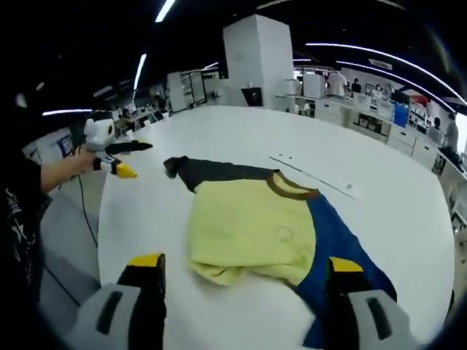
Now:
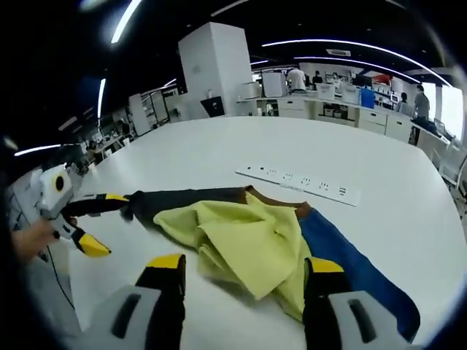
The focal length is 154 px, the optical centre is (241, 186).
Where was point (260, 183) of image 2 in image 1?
[286, 168]
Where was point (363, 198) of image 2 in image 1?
[364, 197]
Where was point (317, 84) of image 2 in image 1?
[354, 93]
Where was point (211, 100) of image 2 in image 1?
[252, 90]
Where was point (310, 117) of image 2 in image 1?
[344, 123]
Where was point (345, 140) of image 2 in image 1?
[365, 150]
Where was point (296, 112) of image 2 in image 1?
[331, 116]
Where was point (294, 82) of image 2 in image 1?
[333, 86]
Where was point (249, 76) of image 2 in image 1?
[290, 73]
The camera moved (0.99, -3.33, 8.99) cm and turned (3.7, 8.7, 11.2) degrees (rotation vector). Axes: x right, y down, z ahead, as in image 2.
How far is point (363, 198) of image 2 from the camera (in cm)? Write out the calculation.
Match in image 1: (364, 197)
Lens distortion: too large to triangulate
Depth by eye ≈ 24.3 cm
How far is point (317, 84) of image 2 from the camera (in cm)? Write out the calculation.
Match in image 1: (354, 93)
Lens distortion: too large to triangulate
Depth by eye ≈ 149.1 cm
